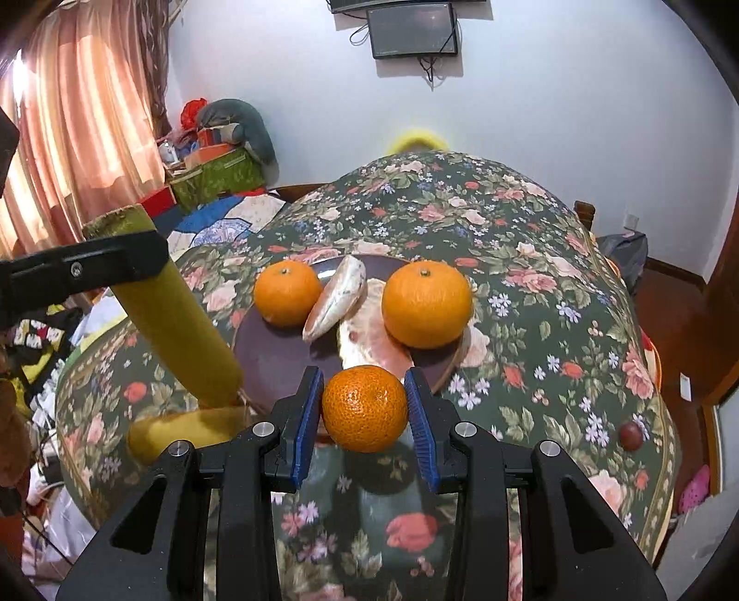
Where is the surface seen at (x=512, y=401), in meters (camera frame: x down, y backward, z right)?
(0.068, -0.176, 0.108)

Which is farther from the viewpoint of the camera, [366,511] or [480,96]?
[480,96]

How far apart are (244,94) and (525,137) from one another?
161.1 cm

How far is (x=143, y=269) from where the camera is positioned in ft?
0.275

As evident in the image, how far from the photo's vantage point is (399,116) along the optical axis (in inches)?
46.51

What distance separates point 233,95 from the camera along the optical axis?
131.4 centimetres

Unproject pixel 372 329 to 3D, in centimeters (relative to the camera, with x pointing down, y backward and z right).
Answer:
(1.7, -21.8, 0.9)

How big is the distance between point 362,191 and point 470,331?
1.421 ft

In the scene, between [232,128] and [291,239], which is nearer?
[291,239]

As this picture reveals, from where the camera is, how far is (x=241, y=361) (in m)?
0.223

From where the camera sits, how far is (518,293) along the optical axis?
0.248 metres

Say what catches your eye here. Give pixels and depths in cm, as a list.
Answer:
- mandarin [365, 407]: 9.9 cm
- purple plate [273, 365]: 22.7 cm

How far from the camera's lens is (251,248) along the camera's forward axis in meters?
0.392

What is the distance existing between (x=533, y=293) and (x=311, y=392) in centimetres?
24.2

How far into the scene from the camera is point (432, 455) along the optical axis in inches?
2.69

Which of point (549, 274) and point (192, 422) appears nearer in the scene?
point (192, 422)

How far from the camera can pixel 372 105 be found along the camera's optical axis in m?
1.182

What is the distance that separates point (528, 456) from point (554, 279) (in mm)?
274
